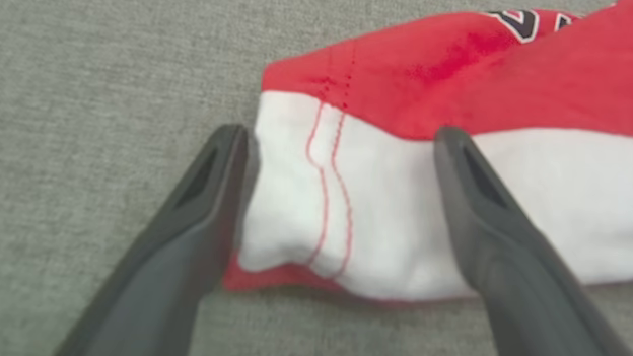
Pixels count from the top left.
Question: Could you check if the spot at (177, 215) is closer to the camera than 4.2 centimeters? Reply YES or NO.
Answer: NO.

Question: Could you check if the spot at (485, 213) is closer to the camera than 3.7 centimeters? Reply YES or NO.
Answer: NO.

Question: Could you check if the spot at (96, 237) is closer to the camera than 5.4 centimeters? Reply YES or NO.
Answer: NO.

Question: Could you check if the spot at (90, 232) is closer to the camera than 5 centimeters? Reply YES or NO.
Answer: NO.

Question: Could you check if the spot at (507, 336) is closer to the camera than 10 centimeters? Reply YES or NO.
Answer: YES.

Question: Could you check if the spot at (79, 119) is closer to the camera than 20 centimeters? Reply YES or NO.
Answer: YES.

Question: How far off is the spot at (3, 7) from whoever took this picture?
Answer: 12.7 centimeters.

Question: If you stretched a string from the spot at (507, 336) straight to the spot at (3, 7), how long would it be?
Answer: 13.8 centimeters.

